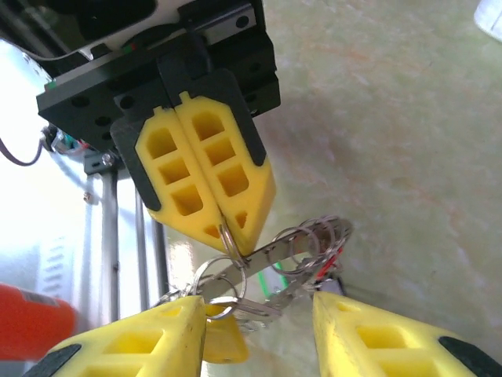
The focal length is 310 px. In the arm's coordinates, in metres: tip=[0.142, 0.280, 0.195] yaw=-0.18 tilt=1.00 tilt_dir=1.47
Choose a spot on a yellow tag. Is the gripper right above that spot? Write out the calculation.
Yellow tag: at (225, 342)
Spot straight below the gripper: (288, 353)
Offset right in the picture ~ -0.020 m
Offset up in the picture ~ -0.005 m, ignoring height (the point only appears above the landing spot because of the viewpoint)
Picture right, in the arm's axes = (cos(yaw), sin(yaw)) = (cos(-0.18), sin(-0.18)) = (0.984, -0.179)
Picture up, in the arm's axes = (-sin(yaw), cos(yaw)) = (0.179, 0.984)
Move = offset right * picture right + offset up * picture up = -0.020 * (0.984, -0.179) + (-0.005) * (0.179, 0.984) = (-0.021, -0.001) m
Goal = tip + move = (0.142, 0.280) + (-0.021, -0.001) = (0.121, 0.279) m
Distance to move = sqrt((-0.021)**2 + (-0.001)**2) = 0.021 m
Lined up (within 0.02 m)? 0.021 >= 0.02, so no
